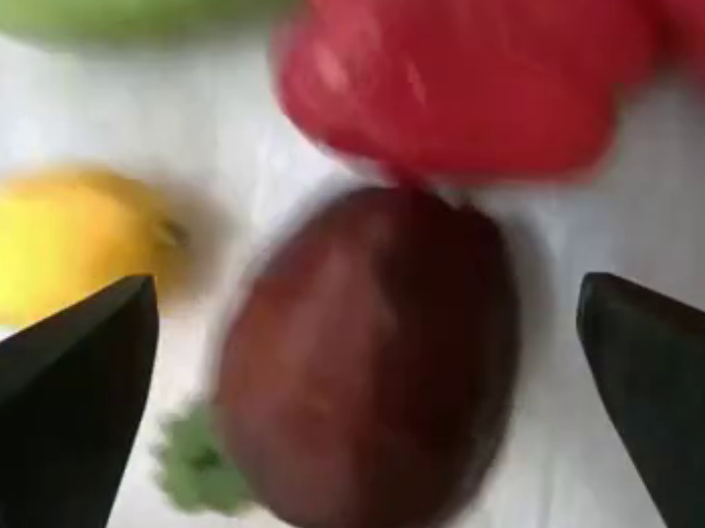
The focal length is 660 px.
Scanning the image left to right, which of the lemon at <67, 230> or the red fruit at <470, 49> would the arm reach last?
the red fruit
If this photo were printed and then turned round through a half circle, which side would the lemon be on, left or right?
right
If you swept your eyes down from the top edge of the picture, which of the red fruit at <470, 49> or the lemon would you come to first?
the red fruit
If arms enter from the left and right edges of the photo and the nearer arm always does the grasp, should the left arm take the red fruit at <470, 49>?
no
